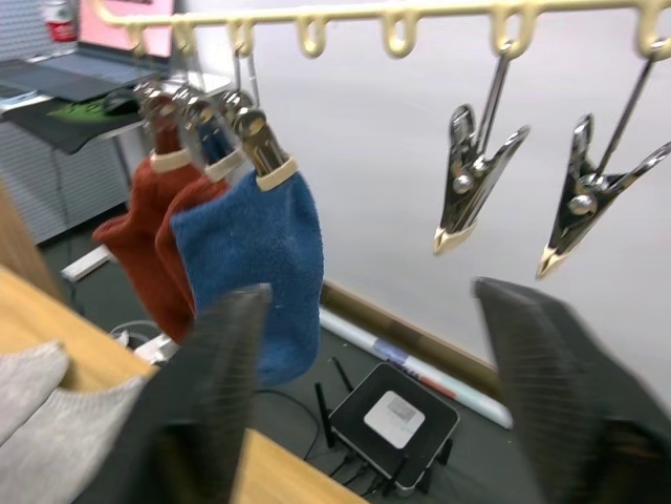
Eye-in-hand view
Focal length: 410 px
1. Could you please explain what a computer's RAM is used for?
RAM temporarily holds the data and programs a computer is actively using so the processor can reach them quickly.
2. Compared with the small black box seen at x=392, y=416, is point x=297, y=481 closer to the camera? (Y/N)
Y.
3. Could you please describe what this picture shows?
A gripper's dark fingers reach into a room where small red and blue fabric pieces hang from a clip rail, with grey fabric on a wooden surface to the left and a black device with antennas on the dark floor.
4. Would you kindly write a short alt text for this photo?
Red and blue cloth items hang from metal clips on a pale yellow rail, with a black device with antennas on the floor below.
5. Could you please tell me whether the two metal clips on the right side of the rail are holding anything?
No, the two clips on the right are empty.
